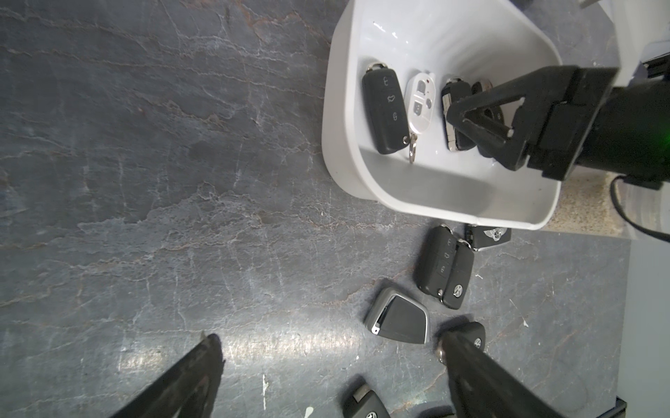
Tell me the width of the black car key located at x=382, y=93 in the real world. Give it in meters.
0.033 meters
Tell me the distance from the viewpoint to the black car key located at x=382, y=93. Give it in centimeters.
19.0 centimeters
